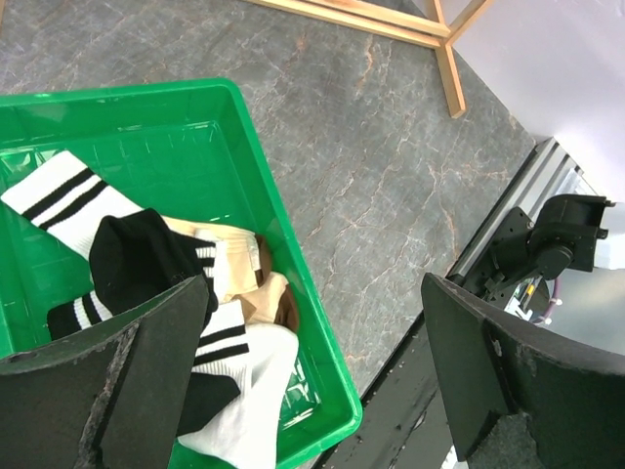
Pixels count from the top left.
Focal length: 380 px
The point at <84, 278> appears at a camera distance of 348 millimetres.
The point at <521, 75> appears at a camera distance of 667 millimetres.
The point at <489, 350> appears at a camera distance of 90 millimetres.
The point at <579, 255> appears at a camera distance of 432 millimetres.
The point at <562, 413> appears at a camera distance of 63 millimetres.
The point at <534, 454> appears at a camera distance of 73 millimetres.
